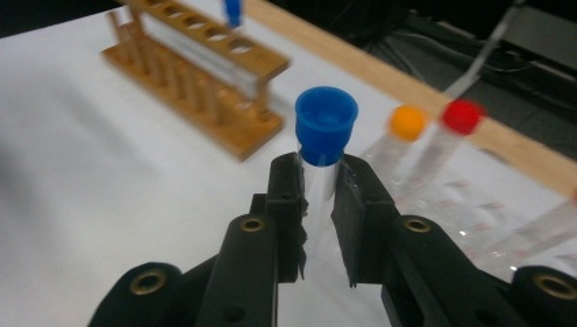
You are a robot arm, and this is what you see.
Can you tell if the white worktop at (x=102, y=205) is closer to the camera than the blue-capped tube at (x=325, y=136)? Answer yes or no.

No.

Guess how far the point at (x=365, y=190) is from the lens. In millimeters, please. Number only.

78

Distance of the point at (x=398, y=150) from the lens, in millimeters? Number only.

181

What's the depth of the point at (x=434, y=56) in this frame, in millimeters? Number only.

1686

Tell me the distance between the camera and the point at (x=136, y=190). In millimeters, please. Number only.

261

